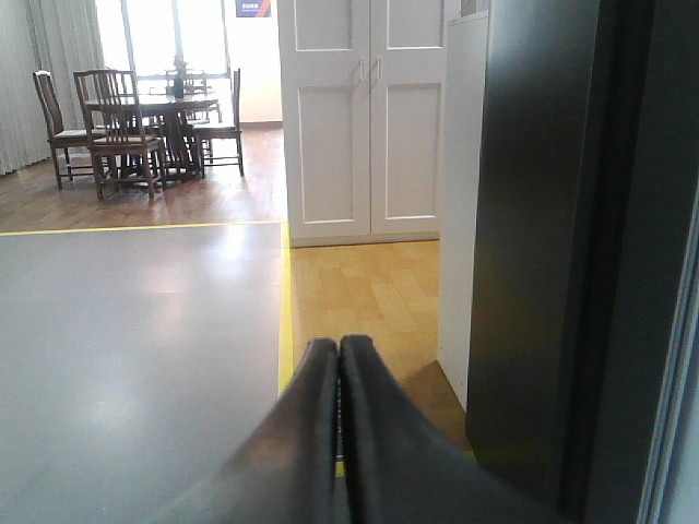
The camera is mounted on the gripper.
(1) Is the spot at pixel x=425, y=34 out past 5000 mm from the camera? Reply YES or NO.
Solution: NO
(2) What's the distance to the spot at pixel x=286, y=429 from the camera position? Use mm.
Solution: 80 mm
(3) Is the spot at pixel x=287, y=463 located more distant from the camera compared to the spot at pixel x=601, y=478? Reply YES or NO.
Solution: NO
